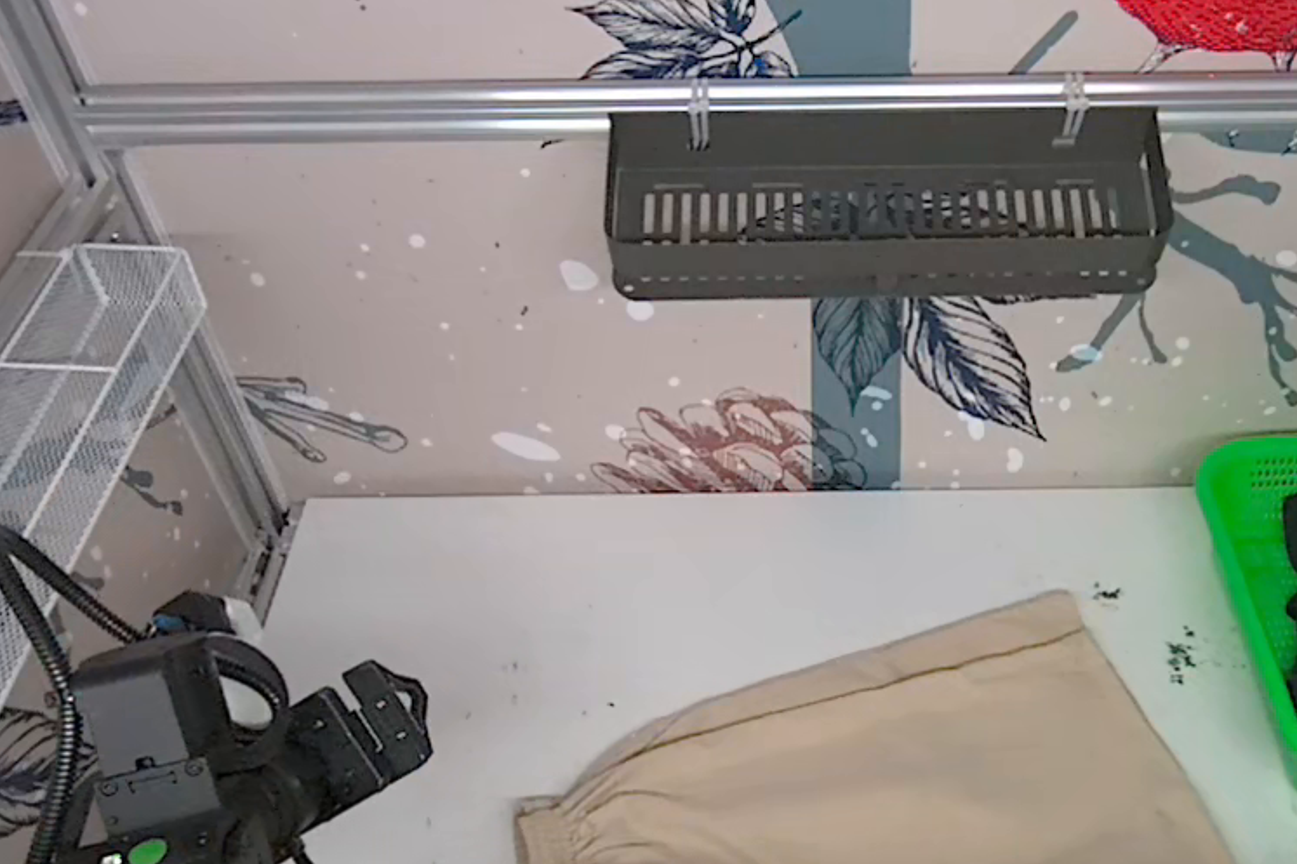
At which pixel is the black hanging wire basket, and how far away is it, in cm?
(755, 202), 95.3 cm
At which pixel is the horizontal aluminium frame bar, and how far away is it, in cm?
(638, 106), 92.7 cm
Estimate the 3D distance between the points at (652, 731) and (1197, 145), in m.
0.641
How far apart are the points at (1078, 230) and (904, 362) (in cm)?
25.3
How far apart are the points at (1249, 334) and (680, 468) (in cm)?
54.3
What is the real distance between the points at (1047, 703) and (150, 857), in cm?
72.1
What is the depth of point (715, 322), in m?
1.124
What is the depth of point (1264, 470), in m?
1.156
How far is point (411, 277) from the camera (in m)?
1.080
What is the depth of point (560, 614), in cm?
114.8
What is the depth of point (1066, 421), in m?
1.206
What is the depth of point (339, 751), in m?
0.698
